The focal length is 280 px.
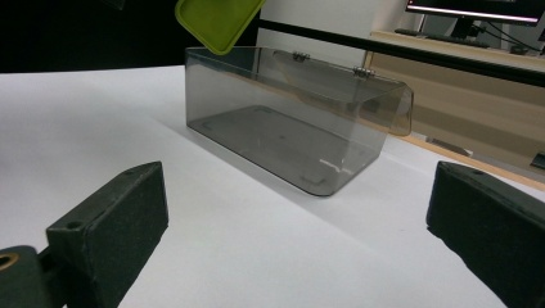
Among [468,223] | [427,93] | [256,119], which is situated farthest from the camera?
[427,93]

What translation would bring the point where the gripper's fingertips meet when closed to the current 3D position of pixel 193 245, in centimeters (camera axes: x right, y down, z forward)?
(-6.4, 5.9, 8.4)

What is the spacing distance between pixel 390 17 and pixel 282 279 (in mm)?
1628

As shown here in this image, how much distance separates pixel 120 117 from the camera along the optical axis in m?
0.370

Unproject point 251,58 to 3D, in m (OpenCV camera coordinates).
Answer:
(-0.032, -0.146, 0.428)

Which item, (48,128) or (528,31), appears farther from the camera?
(528,31)

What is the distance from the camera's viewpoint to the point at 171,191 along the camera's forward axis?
0.246 meters

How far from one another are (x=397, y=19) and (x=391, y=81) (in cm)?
148.6

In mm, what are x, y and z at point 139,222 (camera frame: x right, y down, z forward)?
(-35, 19, 74)

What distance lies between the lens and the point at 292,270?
0.190m

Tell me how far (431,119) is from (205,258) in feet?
4.698

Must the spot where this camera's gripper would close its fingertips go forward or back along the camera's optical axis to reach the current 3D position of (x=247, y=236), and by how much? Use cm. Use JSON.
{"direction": "forward", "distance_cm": 9.9}

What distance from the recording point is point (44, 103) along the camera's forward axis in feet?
1.226

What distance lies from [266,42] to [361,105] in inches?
66.16

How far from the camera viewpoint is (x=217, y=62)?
0.969 ft

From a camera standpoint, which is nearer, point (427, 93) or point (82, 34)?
point (82, 34)

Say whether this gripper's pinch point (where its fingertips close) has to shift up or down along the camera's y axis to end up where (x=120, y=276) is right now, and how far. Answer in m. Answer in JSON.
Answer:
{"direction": "down", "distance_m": 0.023}

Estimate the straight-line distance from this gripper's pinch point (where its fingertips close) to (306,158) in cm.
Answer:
14.9

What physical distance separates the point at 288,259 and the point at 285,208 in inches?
2.25

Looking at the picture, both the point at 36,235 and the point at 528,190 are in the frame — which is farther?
the point at 528,190

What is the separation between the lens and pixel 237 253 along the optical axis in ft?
0.642

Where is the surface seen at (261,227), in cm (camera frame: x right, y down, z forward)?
(-0.8, 5.9, 22.2)

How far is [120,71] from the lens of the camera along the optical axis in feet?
1.844

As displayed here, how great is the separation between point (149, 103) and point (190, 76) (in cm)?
13.2

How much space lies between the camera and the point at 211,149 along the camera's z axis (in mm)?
326

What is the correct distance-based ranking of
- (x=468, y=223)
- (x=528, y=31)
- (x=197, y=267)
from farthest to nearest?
1. (x=528, y=31)
2. (x=197, y=267)
3. (x=468, y=223)

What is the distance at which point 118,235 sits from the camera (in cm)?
6.6
